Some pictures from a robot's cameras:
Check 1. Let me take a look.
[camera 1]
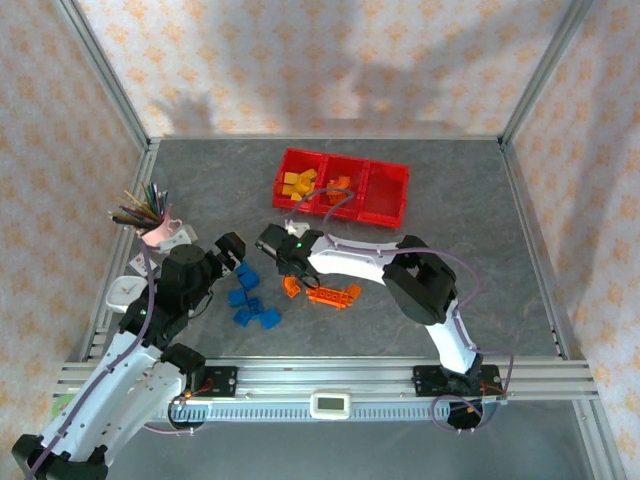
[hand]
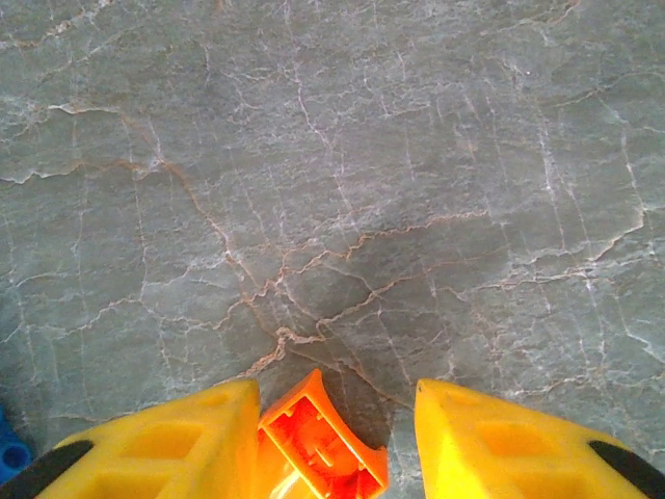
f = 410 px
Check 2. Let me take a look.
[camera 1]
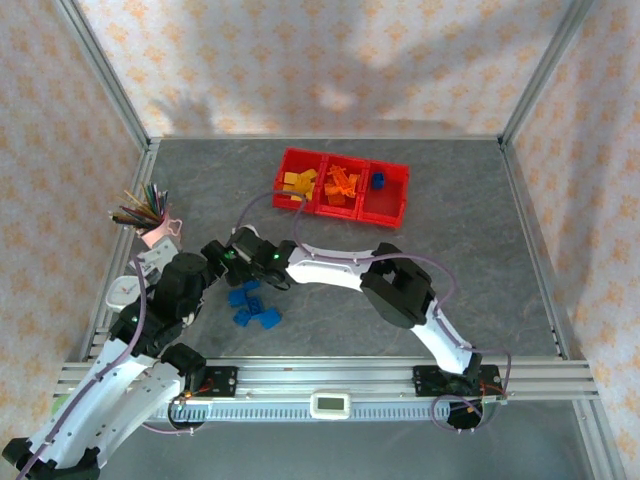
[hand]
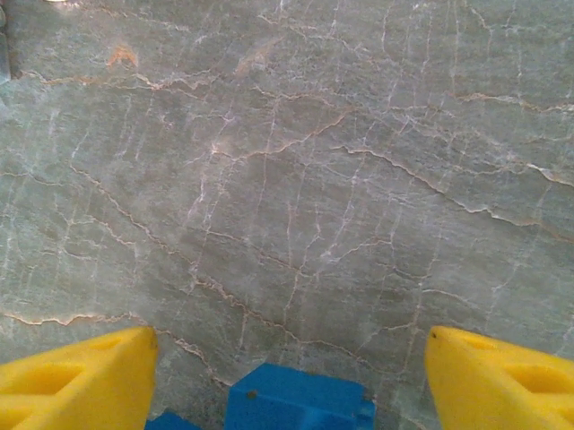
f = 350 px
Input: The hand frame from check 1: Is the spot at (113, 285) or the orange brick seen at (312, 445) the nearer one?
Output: The orange brick seen at (312, 445)
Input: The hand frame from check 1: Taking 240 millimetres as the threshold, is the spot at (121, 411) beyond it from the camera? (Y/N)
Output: N
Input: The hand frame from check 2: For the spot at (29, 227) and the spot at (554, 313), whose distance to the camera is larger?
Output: The spot at (29, 227)
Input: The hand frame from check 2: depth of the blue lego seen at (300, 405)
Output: 96 millimetres
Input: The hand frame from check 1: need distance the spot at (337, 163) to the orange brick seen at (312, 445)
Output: 77 millimetres
